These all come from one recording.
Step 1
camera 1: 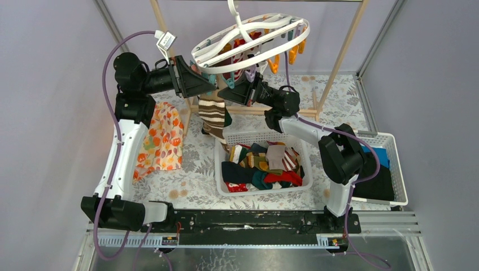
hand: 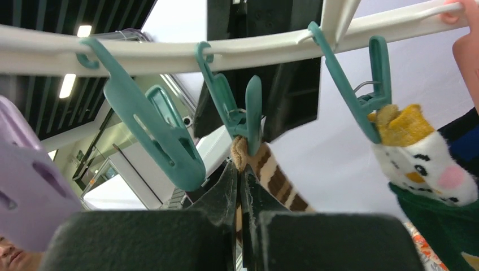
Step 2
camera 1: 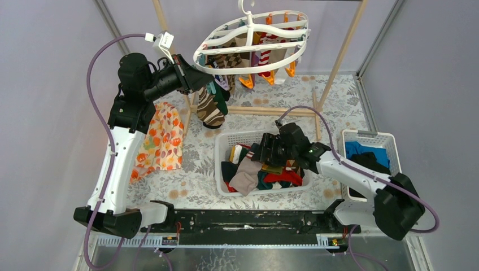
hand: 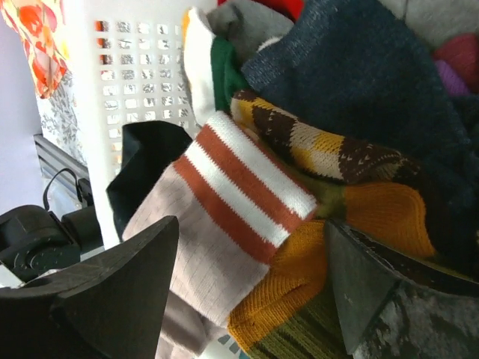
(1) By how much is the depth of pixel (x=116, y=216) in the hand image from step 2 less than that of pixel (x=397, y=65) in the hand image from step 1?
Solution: 31.2 cm
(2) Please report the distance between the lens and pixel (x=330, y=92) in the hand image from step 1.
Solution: 61.5 cm
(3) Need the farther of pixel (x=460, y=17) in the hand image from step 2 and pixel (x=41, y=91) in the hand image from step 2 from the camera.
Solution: pixel (x=41, y=91) in the hand image from step 2
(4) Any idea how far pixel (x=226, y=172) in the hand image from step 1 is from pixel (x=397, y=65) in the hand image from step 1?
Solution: 55.3 cm
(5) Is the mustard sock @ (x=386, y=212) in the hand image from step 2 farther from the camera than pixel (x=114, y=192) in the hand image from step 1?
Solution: no
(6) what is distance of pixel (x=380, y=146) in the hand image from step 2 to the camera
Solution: 12.3 cm
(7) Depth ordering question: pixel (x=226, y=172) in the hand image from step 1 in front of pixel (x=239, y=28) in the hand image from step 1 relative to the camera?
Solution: yes
